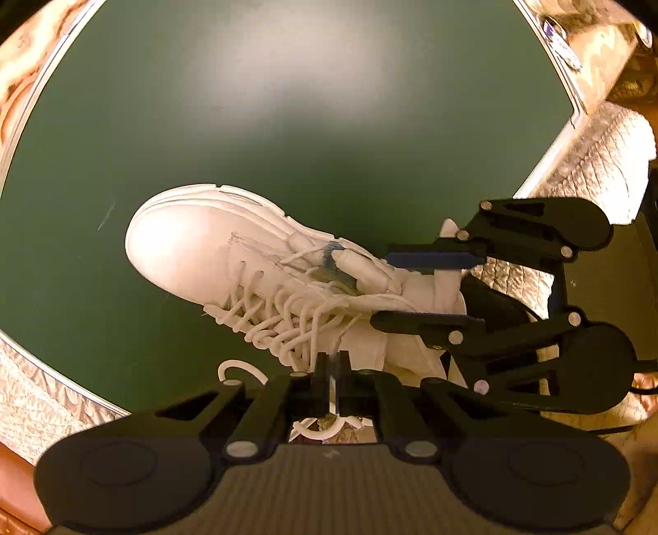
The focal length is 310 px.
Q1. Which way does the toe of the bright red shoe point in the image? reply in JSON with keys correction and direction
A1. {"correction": "the shoe is white, not bright red", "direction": "left"}

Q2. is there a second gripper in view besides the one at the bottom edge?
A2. Yes, another black gripper is reaching in from the right.

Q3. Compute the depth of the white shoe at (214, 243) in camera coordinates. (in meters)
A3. Roughly 0.231 meters.

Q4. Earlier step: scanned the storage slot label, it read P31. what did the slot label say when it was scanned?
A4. The slot label read P31.

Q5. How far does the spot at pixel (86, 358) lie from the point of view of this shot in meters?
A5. Somewhere near 0.319 meters.

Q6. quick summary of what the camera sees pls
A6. A white lace-up sneaker lies on a dark green tabletop, with black gripper jaws near it from the right and the bottom, and quilted pale fabric around the table.

